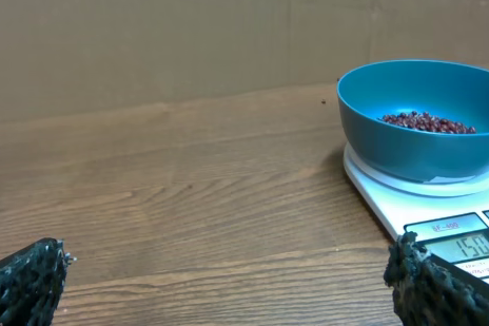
I'm aiming for the scale located at [487, 221]: left or right from here?
right
Which way is the bowl located at [466, 94] from the gripper, left or right?
right
I want to know how far the bowl located at [466, 94] is from the camera.
approx. 36.5 centimetres
would 10 centimetres of forward travel leave the gripper short of the scale located at [487, 221]
(yes/no)
yes
